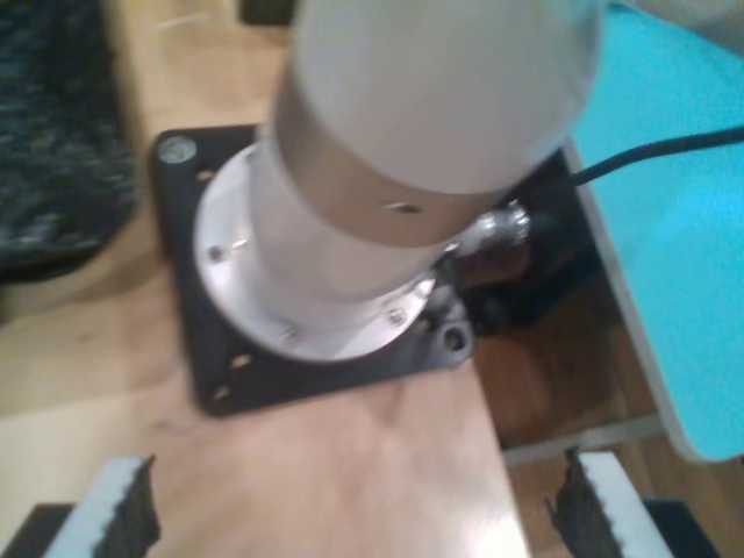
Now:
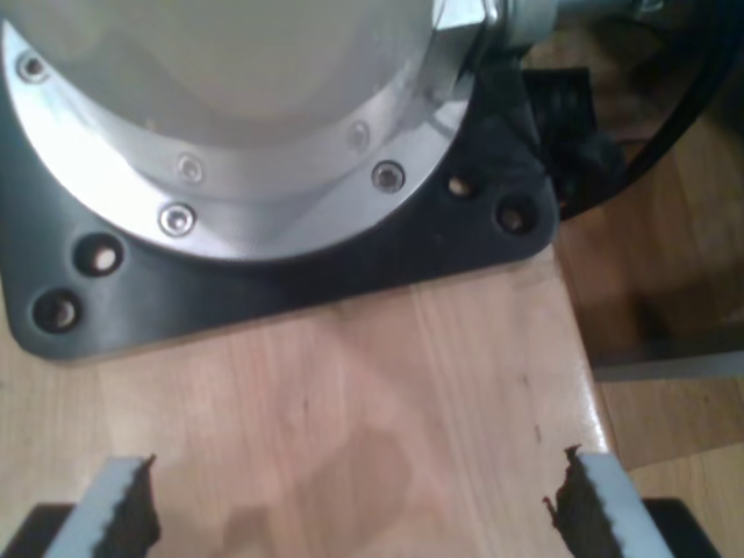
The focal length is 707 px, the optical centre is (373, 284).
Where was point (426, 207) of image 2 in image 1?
[415, 335]
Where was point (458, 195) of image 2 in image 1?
[426, 328]
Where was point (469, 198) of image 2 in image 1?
[431, 330]
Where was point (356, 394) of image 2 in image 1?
[374, 438]
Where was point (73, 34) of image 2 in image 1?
moved
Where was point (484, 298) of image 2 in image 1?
[438, 385]
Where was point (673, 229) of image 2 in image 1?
[501, 360]
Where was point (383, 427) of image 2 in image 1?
[389, 456]
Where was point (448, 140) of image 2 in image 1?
[424, 299]
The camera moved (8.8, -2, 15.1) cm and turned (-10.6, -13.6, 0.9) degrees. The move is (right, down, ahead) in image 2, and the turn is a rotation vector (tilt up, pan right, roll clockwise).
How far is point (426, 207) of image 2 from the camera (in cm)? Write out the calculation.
Same point in image 1: (415, 335)
Lens distortion: small
Corrected for the turn = (415, 335) rotated by (10.6, 13.6, -0.9) degrees = (590, 200)
Disparity in x = 590 - 426 = 164 px
Pixels from centre = 590 - 373 = 217 px
Depth = (focal length * move right - pixels from centre * move ahead) / disparity = (707 * 8.8 - 217 * 15.1) / 164 = (6221.6 - 3276.7) / 164 = 2944.9 / 164 = 18.0 cm
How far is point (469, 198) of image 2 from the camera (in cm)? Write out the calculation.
Same point in image 1: (431, 330)
Lens distortion: small
Corrected for the turn = (431, 330) rotated by (10.6, 13.6, -0.9) degrees = (608, 195)
Disparity in x = 608 - 469 = 139 px
Pixels from centre = 608 - 373 = 235 px
Depth = (focal length * move right - pixels from centre * move ahead) / disparity = (707 * 8.8 - 235 * 15.1) / 139 = (6221.6 - 3548.5) / 139 = 2673.1 / 139 = 19.2 cm
